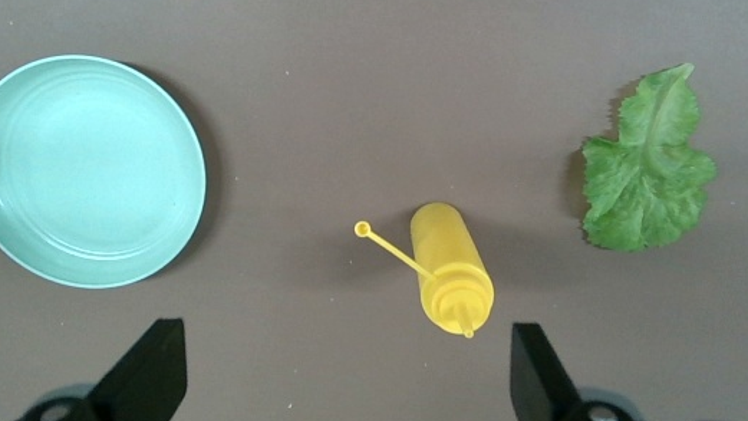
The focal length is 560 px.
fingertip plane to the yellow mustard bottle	18.1 centimeters.
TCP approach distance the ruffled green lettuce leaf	30.6 centimeters.
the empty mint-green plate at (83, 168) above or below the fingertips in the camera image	Above.
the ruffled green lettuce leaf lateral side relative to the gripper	Right.
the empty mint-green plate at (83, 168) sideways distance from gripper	25.0 centimeters to the left.
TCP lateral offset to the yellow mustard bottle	5.2 centimeters to the right.
